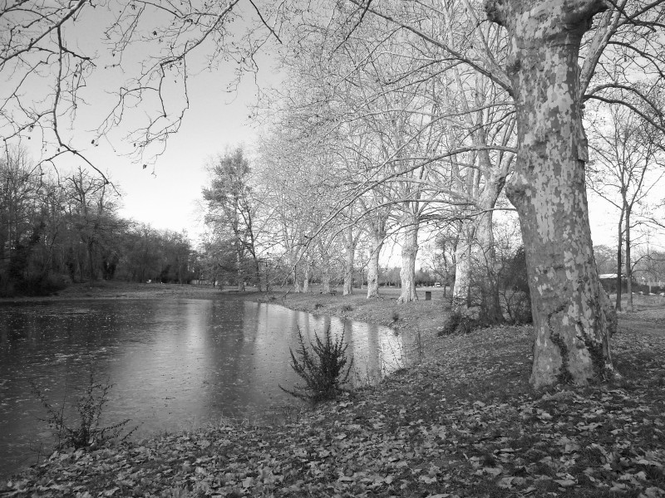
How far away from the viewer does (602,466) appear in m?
3.21

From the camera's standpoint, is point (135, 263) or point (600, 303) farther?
point (135, 263)

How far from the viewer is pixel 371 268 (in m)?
29.2

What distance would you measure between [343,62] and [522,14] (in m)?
8.50

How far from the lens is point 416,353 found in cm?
1271

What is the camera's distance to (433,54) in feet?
31.7

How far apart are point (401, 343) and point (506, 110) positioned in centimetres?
826

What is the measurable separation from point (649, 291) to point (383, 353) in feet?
127

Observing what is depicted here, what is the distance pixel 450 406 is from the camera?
5953 millimetres

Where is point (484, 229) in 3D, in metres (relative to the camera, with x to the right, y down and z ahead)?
(5.27, -0.68, 15.12)

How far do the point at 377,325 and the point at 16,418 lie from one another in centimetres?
1530

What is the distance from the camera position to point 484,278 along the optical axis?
13.8 meters

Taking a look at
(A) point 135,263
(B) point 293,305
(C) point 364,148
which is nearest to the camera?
(C) point 364,148

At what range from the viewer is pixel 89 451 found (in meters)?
5.89

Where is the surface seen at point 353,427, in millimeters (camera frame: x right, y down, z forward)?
(277, 2343, 5688)

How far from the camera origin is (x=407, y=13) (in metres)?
9.75

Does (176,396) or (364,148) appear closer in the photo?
(176,396)

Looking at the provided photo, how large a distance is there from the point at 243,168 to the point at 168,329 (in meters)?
32.9

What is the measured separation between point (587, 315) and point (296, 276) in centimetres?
596

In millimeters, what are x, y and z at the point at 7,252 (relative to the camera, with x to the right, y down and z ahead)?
(-28090, 324, 37625)

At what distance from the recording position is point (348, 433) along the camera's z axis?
5.48 meters

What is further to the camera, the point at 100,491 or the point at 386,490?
the point at 100,491

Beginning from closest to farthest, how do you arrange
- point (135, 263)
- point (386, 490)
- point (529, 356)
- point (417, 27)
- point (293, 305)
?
point (386, 490), point (529, 356), point (417, 27), point (293, 305), point (135, 263)
